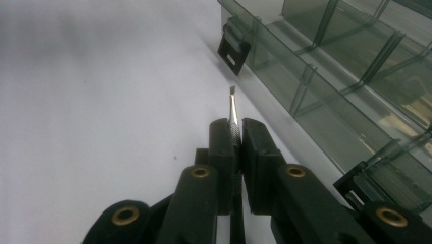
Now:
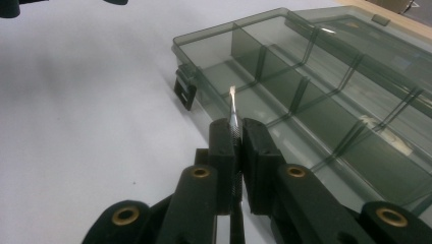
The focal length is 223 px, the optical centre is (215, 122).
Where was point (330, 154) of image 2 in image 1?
[422, 132]
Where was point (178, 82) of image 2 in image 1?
[226, 40]
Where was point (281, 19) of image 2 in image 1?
out of view
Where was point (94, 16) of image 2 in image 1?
out of view
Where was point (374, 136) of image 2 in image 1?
out of view
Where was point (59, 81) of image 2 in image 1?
[84, 41]
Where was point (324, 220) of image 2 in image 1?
on the gripper
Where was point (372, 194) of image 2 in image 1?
out of view
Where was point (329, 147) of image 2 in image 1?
[419, 125]
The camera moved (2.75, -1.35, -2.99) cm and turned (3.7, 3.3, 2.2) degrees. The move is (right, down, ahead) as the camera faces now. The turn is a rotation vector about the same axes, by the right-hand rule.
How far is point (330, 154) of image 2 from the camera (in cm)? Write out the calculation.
Same point in image 1: (422, 132)
Lens distortion: small
Without the rotation = (422, 132) rotated by (-3.7, -3.3, -2.2) degrees = (400, 138)
Parallax in x = 400 − 330 = 70 px
Pixels from centre = 400 − 215 = 185 px
Depth = (focal length × move right − pixels from centre × move ahead) ÷ parallax = (223 × 2.75 − 185 × (-2.99)) ÷ 70 = (613.25 − (-553.15)) ÷ 70 = 1166.4 ÷ 70 = 16.7 cm
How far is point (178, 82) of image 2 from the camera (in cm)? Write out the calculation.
Same point in image 1: (226, 40)
Lens distortion: small
Without the rotation = (226, 40) rotated by (-3.7, -3.3, -2.2) degrees = (210, 56)
Parallax in x = 210 − 178 = 32 px
Pixels from centre = 210 − 215 = -5 px
Depth = (focal length × move right − pixels from centre × move ahead) ÷ parallax = (223 × 2.75 − (-5) × (-2.99)) ÷ 32 = (613.25 − 14.95) ÷ 32 = 598.3 ÷ 32 = 18.7 cm
